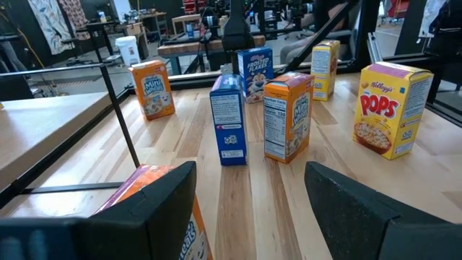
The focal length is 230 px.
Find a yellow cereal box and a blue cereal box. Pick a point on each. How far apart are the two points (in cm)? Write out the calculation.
Yellow cereal box: pixel (395, 84), depth ≈ 30.2 cm
Blue cereal box: pixel (227, 98), depth ≈ 31.5 cm
Gap across the image ≈ 22.0 cm
Depth gap = 31.5 - 30.2 = 1.3 cm
Distance = √(gap across the image² + depth gap²) = √(22.0² + 1.3²) = 22.0 cm
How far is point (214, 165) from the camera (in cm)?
37.8
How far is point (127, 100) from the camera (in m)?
0.718
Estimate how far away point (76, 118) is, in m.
0.221
